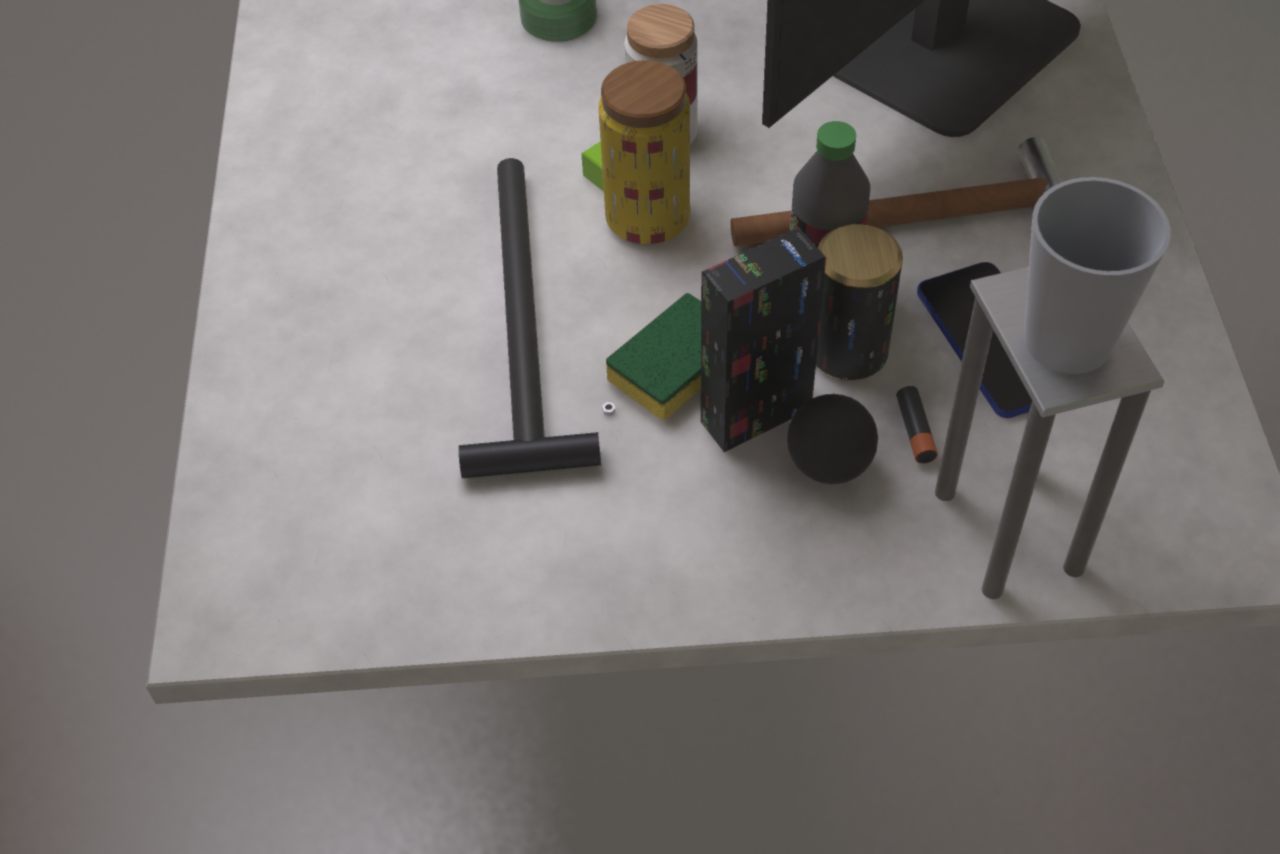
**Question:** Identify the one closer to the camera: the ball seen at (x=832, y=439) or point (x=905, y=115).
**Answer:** The ball seen at (x=832, y=439).

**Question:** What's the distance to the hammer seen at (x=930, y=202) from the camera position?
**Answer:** 4.6 ft.

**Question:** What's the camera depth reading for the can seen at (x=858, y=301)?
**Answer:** 4.0 ft.

